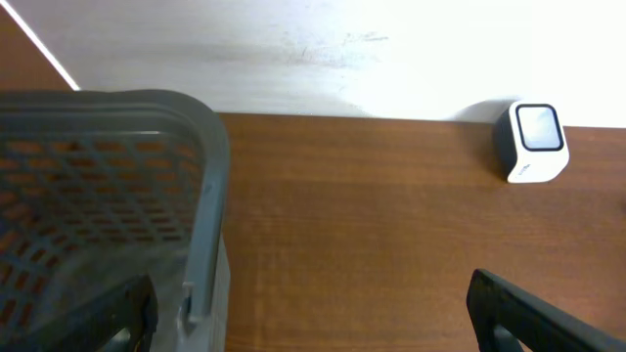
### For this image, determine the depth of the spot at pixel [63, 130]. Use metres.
0.260 m

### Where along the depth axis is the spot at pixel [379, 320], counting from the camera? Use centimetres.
43.3 cm

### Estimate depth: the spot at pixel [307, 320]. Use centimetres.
43.0 cm

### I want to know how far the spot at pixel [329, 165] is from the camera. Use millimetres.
567 mm

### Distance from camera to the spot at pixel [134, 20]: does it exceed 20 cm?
yes

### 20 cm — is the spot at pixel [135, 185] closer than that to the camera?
no

